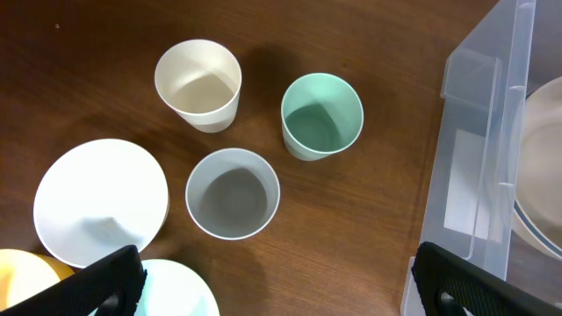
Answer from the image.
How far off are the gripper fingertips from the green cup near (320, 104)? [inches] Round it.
about 10 in
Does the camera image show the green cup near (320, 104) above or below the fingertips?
above
